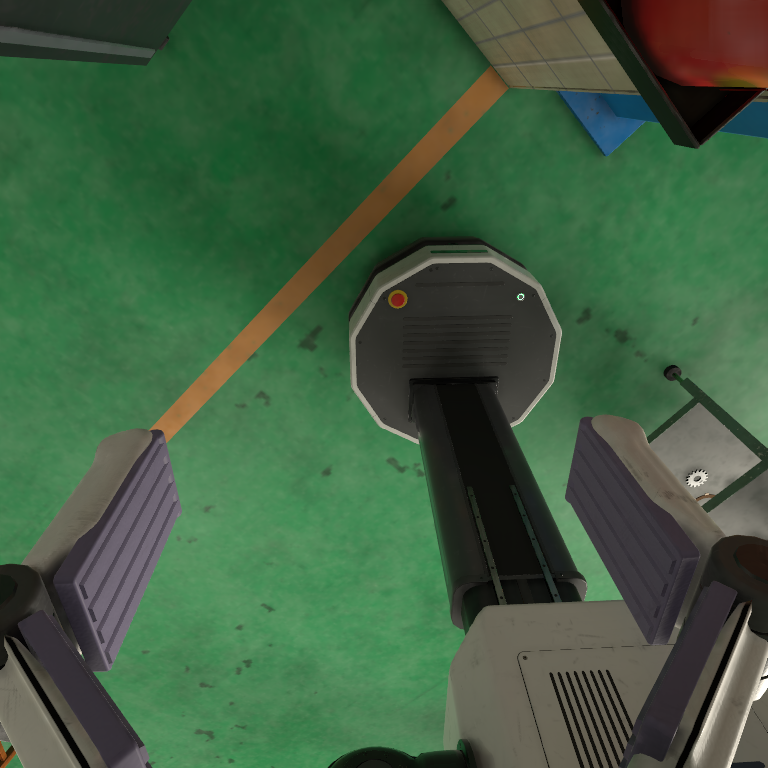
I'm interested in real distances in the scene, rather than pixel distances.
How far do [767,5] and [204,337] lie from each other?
5.217ft

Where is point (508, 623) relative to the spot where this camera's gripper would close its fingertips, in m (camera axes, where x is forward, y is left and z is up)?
(0.456, -0.135, -0.236)

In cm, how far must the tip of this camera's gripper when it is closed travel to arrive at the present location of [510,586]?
83.2

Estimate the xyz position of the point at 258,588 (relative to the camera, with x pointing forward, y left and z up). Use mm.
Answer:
(2177, 494, -804)

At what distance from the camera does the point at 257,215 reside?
4.896 ft

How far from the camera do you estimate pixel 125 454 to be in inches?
4.57

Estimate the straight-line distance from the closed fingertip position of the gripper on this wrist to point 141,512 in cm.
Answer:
5.3

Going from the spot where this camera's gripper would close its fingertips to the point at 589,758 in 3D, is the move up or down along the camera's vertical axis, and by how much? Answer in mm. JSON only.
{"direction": "down", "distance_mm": 300}

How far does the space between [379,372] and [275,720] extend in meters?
2.04

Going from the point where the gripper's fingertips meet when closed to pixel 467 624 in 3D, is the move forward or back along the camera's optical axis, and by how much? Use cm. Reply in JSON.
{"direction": "forward", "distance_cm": 72.3}

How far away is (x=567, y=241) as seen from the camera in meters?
1.57

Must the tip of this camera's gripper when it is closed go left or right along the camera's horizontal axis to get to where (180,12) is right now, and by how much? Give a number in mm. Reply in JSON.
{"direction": "left", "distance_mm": 421}

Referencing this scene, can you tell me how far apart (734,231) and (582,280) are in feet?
1.44

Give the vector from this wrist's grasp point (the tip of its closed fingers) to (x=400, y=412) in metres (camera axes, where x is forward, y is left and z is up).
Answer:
(1.382, -0.047, -0.059)

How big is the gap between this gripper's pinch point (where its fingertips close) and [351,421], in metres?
1.70

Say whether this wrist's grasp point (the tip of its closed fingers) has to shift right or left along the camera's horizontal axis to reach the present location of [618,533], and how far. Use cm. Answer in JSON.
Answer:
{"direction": "right", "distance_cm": 5.1}

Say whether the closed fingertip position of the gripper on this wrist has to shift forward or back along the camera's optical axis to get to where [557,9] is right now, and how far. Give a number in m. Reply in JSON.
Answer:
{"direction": "forward", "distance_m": 0.633}

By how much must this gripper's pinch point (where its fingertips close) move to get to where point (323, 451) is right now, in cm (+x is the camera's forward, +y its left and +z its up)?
(174.2, 20.3, -21.0)

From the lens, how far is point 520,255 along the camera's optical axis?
5.195 feet

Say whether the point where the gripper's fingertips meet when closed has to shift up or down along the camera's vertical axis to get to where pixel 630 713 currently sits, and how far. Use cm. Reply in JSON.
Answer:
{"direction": "down", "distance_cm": 28.1}
